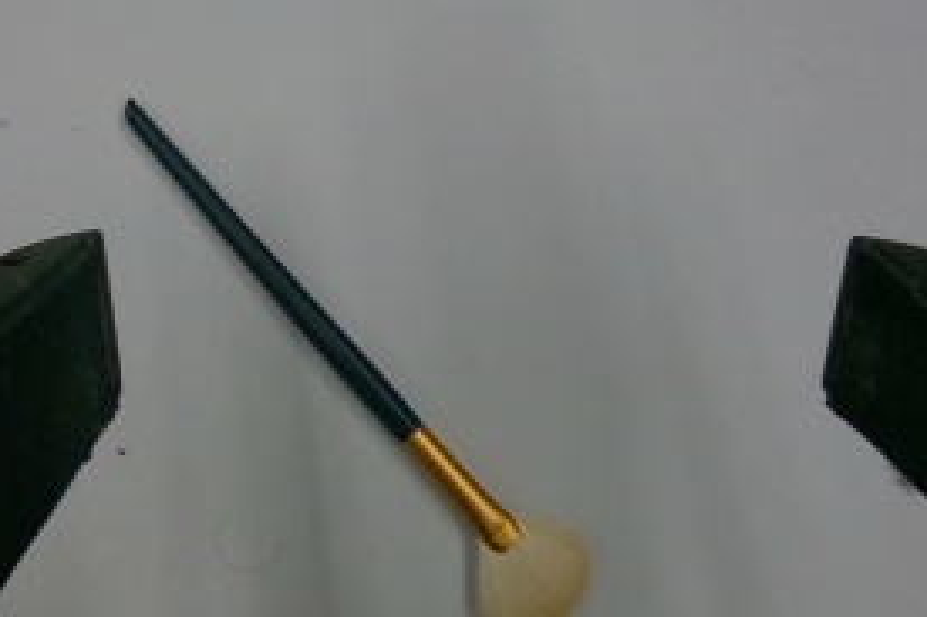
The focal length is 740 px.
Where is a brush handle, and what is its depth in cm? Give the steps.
Location: (311, 318)
Opposite edges: (126, 114), (412, 433)
Span in pixels = sqrt((412 - 126)^2 + (433 - 114)^2) = 428 px
Physical span ≈ 10.6 cm
Distance = focal length * physical span / span in pixels = 740 * 10.6 / 428 = 18.3 cm
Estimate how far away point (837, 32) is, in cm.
25.0
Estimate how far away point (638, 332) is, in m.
0.201
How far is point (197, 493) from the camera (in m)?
0.165
